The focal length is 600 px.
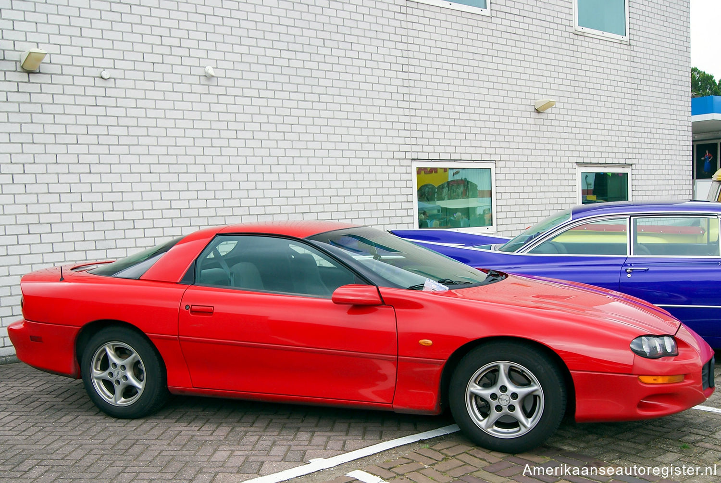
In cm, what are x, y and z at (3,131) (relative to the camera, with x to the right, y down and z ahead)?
(-374, -116, 627)

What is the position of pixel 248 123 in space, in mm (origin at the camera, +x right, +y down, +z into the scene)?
(-1432, -1499, 7633)

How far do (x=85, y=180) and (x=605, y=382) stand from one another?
5756 mm

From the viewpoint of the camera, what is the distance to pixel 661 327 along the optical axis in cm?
358

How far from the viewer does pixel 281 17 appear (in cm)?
787

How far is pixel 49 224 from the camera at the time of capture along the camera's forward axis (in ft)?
21.3

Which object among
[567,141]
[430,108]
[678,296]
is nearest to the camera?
[678,296]

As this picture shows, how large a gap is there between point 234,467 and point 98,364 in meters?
1.53

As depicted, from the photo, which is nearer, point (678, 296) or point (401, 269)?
point (401, 269)

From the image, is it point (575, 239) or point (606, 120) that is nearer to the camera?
point (575, 239)

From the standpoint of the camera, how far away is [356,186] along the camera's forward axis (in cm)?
848

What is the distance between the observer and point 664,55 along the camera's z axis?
497 inches

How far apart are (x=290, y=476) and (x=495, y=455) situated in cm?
118

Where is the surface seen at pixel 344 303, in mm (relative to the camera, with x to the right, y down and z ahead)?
(-100, 386, 3715)

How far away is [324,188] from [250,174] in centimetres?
108

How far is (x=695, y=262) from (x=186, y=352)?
171 inches

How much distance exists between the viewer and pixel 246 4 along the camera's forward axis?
25.0 feet

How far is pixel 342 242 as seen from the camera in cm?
423

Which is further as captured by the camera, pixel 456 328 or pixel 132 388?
pixel 132 388

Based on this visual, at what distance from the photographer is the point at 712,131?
70.5 ft

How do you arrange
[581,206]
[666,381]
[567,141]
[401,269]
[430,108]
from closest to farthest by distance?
[666,381] → [401,269] → [581,206] → [430,108] → [567,141]

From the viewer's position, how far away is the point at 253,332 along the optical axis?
12.9 ft

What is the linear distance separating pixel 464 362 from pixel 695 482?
4.26 ft
